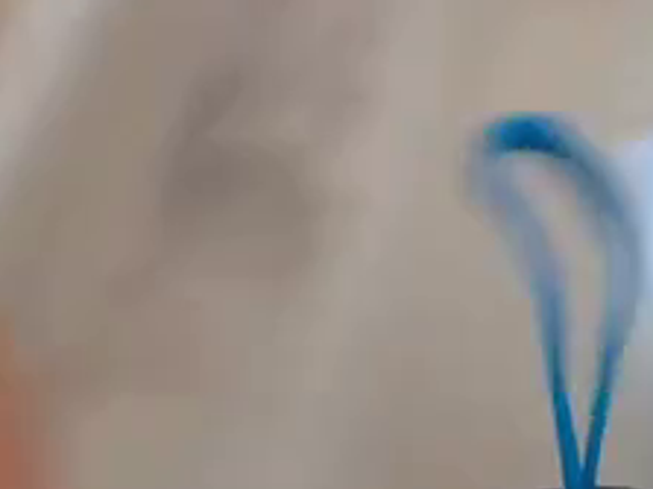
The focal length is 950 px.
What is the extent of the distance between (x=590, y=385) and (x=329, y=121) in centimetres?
9.7

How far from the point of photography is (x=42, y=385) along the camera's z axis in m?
0.205

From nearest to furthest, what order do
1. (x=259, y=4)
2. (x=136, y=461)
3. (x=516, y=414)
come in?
(x=136, y=461), (x=516, y=414), (x=259, y=4)

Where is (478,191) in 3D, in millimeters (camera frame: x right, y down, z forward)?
(42, -14, 258)

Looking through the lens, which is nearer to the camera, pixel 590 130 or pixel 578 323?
pixel 578 323

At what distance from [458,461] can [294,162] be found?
8.4 cm

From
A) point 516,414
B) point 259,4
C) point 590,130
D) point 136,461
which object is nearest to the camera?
point 136,461

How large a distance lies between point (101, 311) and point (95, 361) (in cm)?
1.1

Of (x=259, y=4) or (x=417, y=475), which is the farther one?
(x=259, y=4)

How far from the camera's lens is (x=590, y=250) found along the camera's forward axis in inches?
10.33

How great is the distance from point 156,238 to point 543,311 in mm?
100

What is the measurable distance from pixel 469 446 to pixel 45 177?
0.376 feet

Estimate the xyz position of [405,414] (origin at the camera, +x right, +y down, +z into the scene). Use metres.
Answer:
(0.019, 0.041, 0.227)

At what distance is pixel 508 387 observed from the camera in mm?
238

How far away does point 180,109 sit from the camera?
0.240 meters

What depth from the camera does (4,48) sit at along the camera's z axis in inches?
9.14

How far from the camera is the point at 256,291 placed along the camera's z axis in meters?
0.228

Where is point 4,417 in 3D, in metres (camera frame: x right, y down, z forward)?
(-0.064, 0.035, 0.201)

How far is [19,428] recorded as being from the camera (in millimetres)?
201

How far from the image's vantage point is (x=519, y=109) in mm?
273

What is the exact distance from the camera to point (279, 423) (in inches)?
8.54

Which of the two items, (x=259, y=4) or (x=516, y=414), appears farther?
(x=259, y=4)

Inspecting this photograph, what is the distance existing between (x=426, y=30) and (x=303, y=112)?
0.159ft
